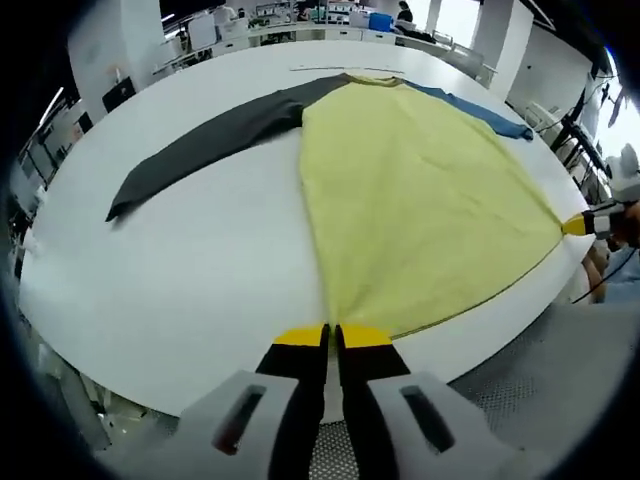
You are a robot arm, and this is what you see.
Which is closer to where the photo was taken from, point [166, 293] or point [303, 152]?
Point [166, 293]
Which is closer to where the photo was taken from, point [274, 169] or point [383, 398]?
Point [383, 398]
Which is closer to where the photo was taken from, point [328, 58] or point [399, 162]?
Point [399, 162]
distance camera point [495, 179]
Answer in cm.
20.1 centimetres
